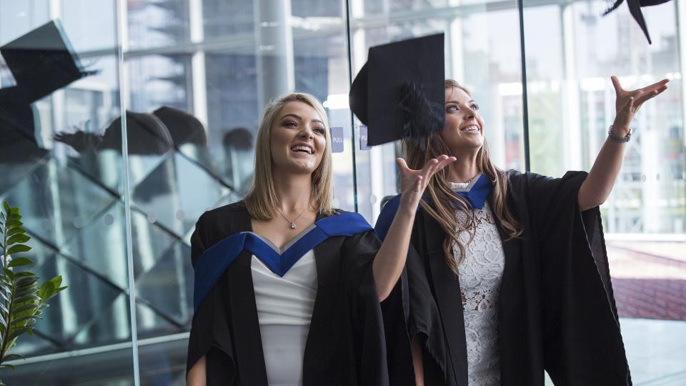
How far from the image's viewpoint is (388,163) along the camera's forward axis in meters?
4.24

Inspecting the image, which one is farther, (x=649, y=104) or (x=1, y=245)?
(x=649, y=104)

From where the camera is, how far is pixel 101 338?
160 inches

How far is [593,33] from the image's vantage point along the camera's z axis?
17.7ft

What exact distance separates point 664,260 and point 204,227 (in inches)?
208

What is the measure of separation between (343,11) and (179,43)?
104 cm

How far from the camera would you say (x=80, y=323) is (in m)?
3.94

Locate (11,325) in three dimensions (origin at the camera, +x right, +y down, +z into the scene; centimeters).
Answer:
(-119, 48, 279)

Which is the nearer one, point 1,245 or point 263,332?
point 263,332

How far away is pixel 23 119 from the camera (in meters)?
3.69

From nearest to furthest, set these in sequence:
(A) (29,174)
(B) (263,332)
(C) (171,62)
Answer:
(B) (263,332)
(A) (29,174)
(C) (171,62)

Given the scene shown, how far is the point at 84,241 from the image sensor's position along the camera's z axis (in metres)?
3.98

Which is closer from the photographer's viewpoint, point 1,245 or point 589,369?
point 589,369

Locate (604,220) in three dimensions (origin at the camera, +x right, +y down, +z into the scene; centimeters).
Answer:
(201, 21, 597)

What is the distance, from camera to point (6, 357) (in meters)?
2.73

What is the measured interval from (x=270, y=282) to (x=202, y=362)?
0.30 m

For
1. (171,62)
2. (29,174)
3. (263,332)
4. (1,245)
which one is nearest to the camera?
(263,332)

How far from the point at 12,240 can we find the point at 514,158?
279cm

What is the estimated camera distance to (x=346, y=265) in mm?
2182

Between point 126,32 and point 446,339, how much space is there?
317 cm

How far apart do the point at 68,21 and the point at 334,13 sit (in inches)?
61.0

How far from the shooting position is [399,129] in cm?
236

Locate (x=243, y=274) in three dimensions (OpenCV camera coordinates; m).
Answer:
(-0.28, 0.23, 2.16)
